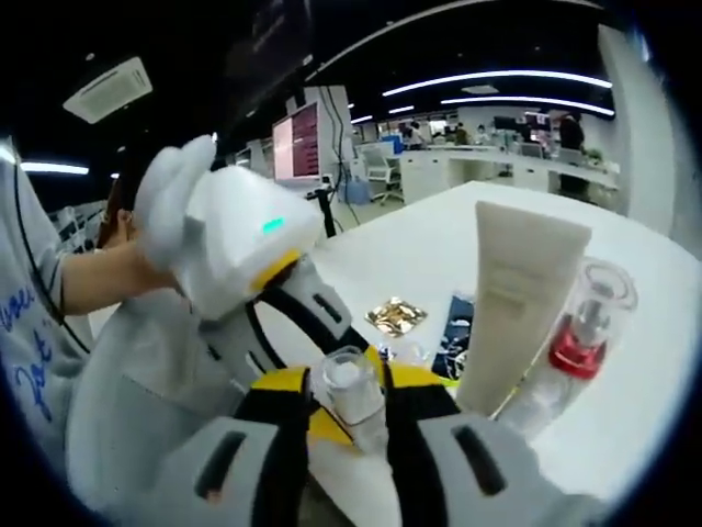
**What depth does the camera see the cream tube at <514, 301> at?
1) 4.6 centimeters
2) 9.2 centimeters
3) 36.8 centimeters
4) 18.4 centimeters**
2

**Estimate the camera's range to the spot at pixel <443, 333>.
1) 18.2 centimeters
2) 37.1 centimeters
3) 26.0 centimeters**
3

**Could you estimate how far the spot at pixel <261, 201> is from the camera?
1) 13.8 centimeters
2) 8.2 centimeters**
2

**closer to camera: the spot at pixel <478, 135> or the spot at pixel <263, 260>?
1) the spot at pixel <263, 260>
2) the spot at pixel <478, 135>**
1

**does the camera sit more than 11 centimeters from the spot at pixel <252, 271>
1) No
2) Yes**
1

**Depth estimate for the spot at pixel <412, 406>, please.
1) 6.4 centimeters
2) 0.8 centimeters
3) 1.5 centimeters
4) 3.1 centimeters**
1

